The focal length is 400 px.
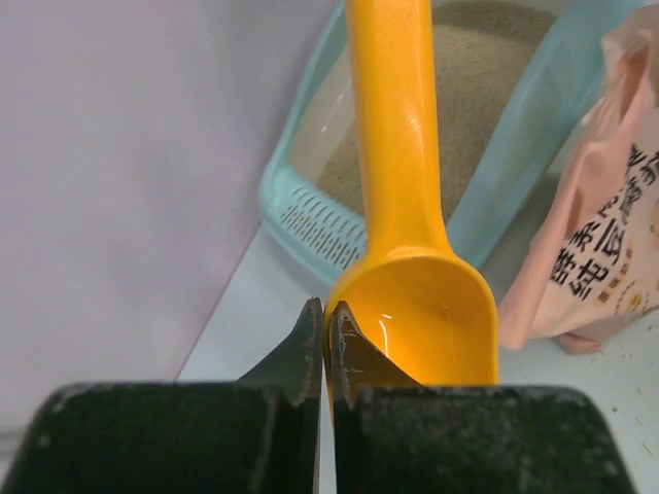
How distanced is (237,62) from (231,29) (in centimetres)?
4.0

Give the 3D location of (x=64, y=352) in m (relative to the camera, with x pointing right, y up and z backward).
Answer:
(-0.355, -0.136, -0.527)

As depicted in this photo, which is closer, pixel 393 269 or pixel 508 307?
pixel 393 269

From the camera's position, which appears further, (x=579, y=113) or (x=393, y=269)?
(x=579, y=113)

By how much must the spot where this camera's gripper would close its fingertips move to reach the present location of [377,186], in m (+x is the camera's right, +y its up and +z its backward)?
(0.015, 0.037, 0.026)

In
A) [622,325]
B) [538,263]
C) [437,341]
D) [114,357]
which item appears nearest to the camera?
[437,341]

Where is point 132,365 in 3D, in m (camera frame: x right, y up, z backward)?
(-0.311, -0.180, -0.619)

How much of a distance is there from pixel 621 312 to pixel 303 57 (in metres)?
0.534

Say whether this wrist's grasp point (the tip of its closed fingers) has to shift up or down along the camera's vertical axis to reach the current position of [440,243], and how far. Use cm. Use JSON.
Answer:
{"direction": "up", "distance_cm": 2.0}

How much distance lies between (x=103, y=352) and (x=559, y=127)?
63.9 cm

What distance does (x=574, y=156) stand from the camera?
19.9cm

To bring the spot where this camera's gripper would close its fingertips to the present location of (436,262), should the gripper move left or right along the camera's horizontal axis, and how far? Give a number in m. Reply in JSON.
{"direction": "right", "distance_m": 0.035}

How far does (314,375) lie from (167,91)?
499mm

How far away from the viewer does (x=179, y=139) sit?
0.522m

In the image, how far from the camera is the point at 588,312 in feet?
0.971

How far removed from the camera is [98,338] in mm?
555

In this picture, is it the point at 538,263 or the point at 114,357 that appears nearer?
the point at 538,263

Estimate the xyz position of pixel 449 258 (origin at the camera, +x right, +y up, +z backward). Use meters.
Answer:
(0.037, -0.003, -0.127)

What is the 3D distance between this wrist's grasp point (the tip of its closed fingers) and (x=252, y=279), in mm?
532

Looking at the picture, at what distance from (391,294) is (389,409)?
113 millimetres

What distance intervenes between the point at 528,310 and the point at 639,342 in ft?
0.916

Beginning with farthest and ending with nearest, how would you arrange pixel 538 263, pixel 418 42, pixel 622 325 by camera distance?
pixel 622 325
pixel 538 263
pixel 418 42

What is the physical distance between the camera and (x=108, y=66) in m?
0.428

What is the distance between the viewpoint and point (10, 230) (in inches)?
16.70

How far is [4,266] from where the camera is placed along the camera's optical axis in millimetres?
434

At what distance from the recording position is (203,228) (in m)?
0.610

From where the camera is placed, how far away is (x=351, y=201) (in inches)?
23.47
